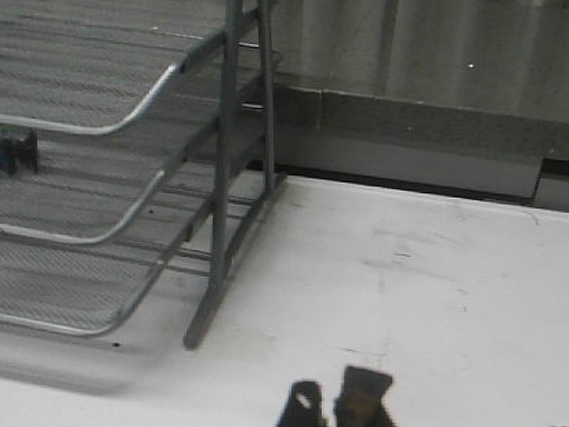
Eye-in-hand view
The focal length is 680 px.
The range from the camera to pixel <340, 71> is 72.4cm.
From where the picture was taken, pixel <211, 289> is about 49.2cm away.
The offset in depth of pixel <455, 131> relative to pixel <318, 401> is 55.0cm.
Comparing pixel <540, 368> and pixel <467, 118>, the more distant object is pixel <467, 118>.
Relative to the camera, pixel <261, 94> sits at a depth of 57.6cm.
